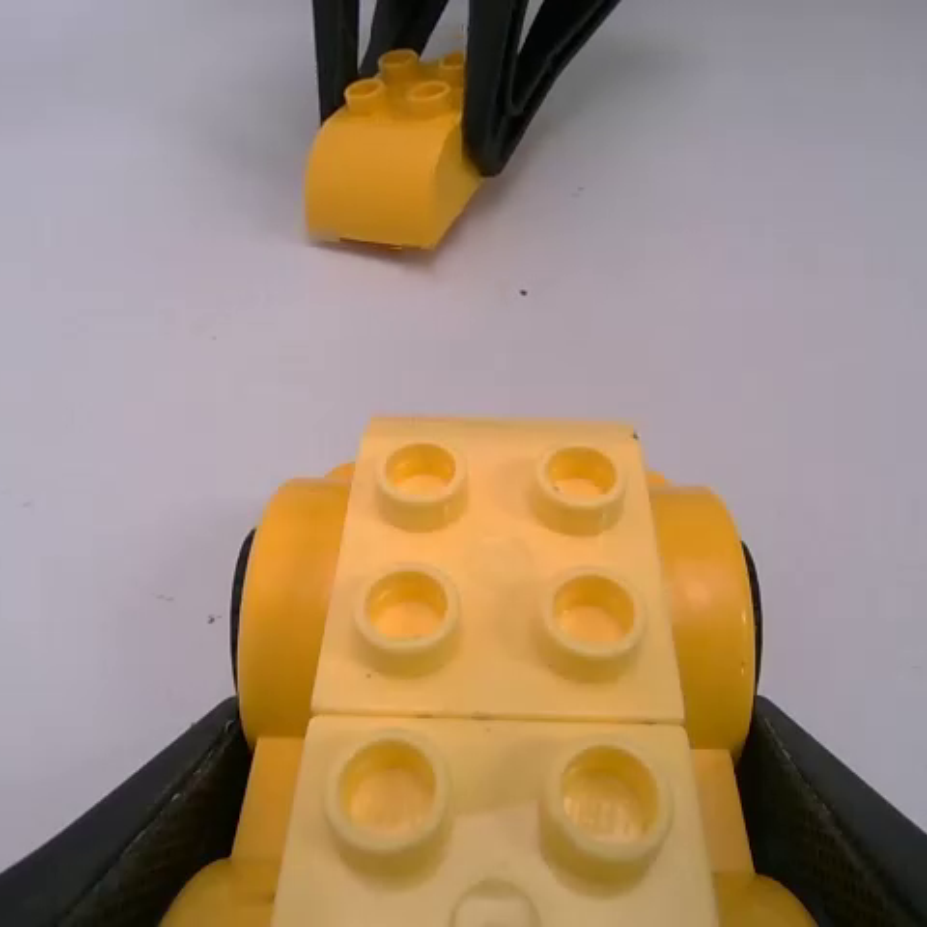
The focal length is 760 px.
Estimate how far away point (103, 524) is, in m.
0.129
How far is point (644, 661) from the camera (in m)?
0.071
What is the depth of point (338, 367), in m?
0.151
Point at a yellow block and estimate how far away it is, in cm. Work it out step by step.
Position in the image: (393, 178)
Edges: (313, 145), (463, 151)
Size in the image = √((463 - 313)² + (151 - 145)²) = 150 px
Actual size ≈ 3.4 cm
Depth = focal length · actual size / size in the image = 760 · 3.4 / 150 = 17.2 cm
